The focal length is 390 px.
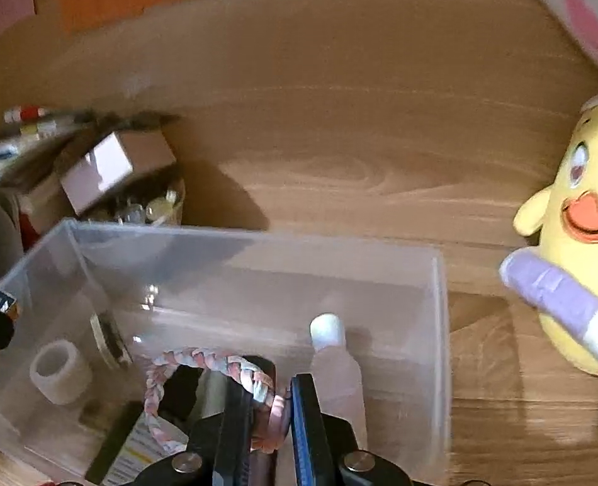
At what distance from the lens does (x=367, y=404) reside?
206mm

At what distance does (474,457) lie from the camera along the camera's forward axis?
6.71 inches

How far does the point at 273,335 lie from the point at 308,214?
0.414 feet

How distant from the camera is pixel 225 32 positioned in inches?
10.36

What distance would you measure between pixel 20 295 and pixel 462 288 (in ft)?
1.039

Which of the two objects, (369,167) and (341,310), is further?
(369,167)

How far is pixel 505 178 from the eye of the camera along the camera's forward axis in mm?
282

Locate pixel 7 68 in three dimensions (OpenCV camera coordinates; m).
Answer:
(-0.298, -0.200, 0.295)

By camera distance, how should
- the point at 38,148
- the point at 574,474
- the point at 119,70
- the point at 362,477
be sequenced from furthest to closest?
1. the point at 119,70
2. the point at 38,148
3. the point at 574,474
4. the point at 362,477

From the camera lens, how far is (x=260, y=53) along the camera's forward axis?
27.0 centimetres

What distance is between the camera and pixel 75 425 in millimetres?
193

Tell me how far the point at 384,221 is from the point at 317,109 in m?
0.110

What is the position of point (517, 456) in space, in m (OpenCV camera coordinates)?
(0.125, 0.112, 0.166)

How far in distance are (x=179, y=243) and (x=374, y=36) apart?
19.7cm

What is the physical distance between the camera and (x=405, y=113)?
275mm

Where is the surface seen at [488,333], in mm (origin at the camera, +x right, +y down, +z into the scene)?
(133, 59, 241)

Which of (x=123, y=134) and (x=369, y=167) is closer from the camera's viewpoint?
(x=123, y=134)

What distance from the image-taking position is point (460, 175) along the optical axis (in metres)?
0.291

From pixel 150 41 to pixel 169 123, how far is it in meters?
0.076

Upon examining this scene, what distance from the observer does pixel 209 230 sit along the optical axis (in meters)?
0.223

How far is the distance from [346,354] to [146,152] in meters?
0.214

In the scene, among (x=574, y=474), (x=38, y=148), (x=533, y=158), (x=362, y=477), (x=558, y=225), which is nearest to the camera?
(x=362, y=477)

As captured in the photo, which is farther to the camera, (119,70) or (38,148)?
(119,70)
